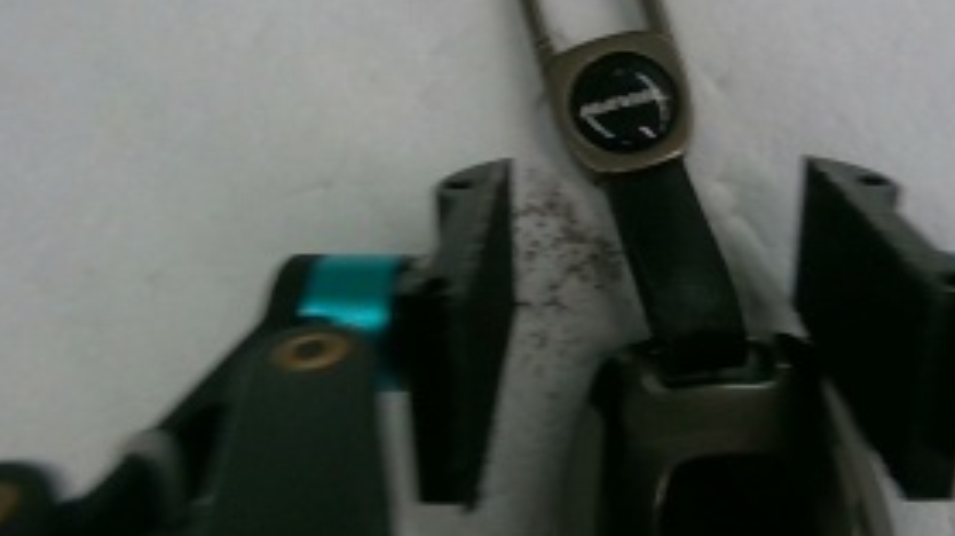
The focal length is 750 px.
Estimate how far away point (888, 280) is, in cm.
7.1
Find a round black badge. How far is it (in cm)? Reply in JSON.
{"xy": [623, 97], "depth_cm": 10.6}
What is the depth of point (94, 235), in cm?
11.0
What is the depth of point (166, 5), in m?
0.12
